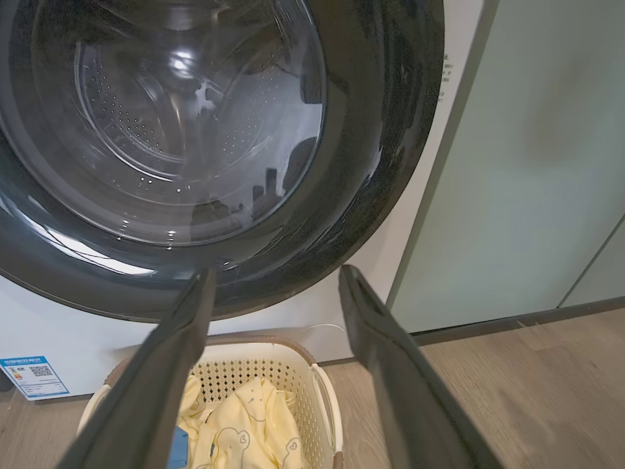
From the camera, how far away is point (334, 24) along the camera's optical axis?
259mm

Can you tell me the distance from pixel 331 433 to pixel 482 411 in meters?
0.36

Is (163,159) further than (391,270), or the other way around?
(391,270)

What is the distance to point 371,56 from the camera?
0.896 ft

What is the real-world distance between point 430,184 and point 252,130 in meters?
0.23

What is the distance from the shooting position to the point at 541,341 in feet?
2.42

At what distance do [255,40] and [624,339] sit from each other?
0.99 metres

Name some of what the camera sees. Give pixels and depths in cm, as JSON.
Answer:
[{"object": "washing machine door", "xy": [156, 129], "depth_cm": 30.1}]

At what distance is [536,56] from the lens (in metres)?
0.34

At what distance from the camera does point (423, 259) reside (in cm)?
48.7

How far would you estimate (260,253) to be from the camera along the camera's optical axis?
1.185ft

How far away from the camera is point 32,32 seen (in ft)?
0.73

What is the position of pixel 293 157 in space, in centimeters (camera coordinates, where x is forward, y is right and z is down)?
(32.9, -2.0, -7.9)

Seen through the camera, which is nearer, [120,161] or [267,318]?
[120,161]

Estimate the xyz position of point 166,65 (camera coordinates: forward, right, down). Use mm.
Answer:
(271, -132, -154)

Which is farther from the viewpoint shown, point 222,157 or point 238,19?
point 222,157

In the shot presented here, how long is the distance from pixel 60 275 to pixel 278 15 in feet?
1.09

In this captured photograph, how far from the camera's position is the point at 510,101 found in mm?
365
